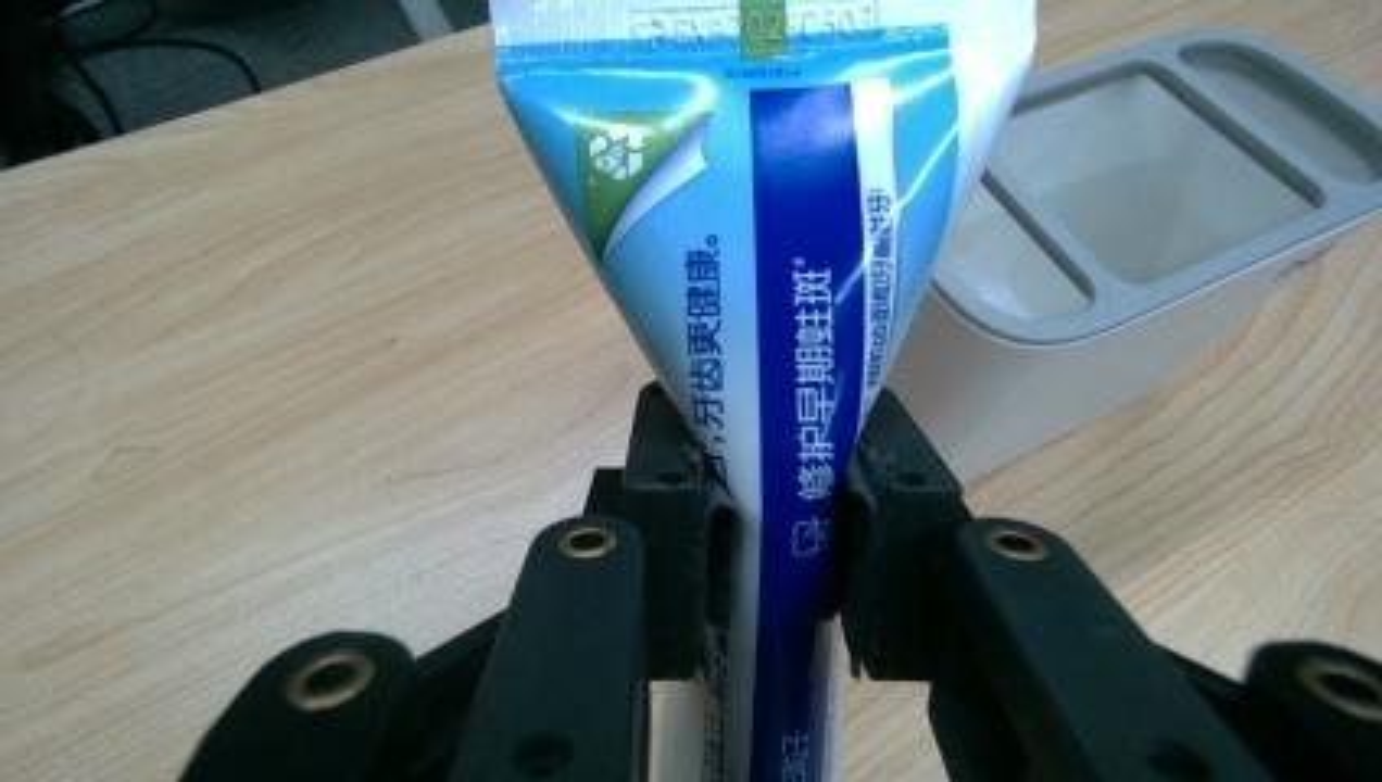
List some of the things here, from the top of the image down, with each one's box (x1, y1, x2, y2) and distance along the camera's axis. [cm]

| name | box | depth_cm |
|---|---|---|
| gray plastic organizer | [893, 33, 1382, 476] | 21.9 |
| black cable | [49, 94, 101, 150] | 122.9 |

